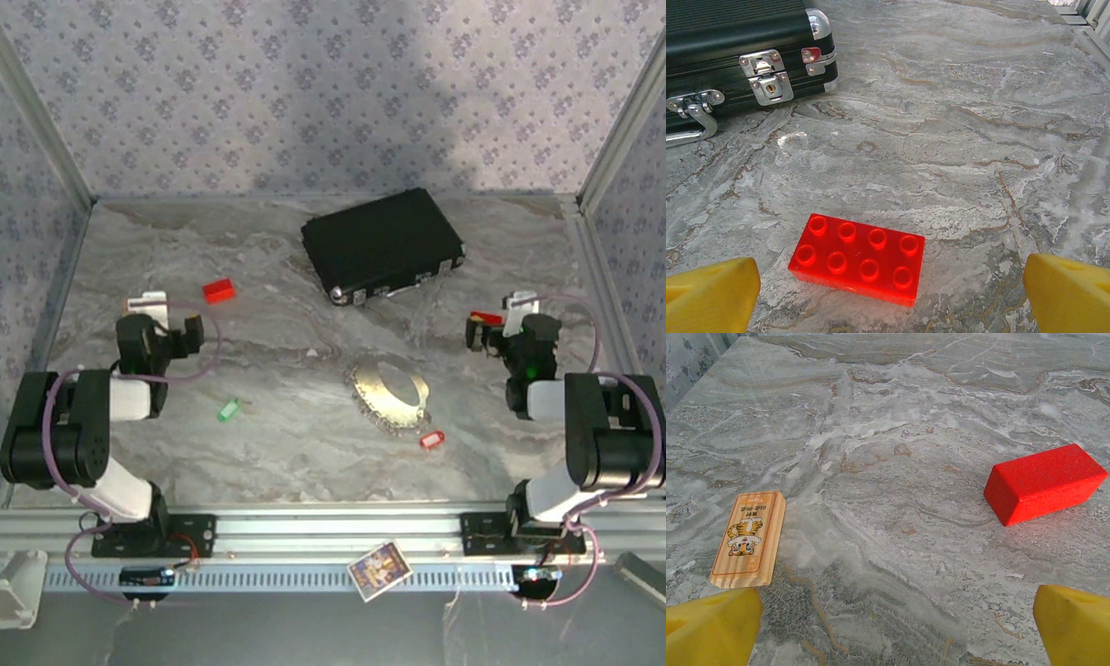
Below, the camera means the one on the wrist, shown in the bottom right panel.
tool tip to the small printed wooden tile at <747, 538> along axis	7 centimetres
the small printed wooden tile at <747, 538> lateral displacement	left by 9 centimetres
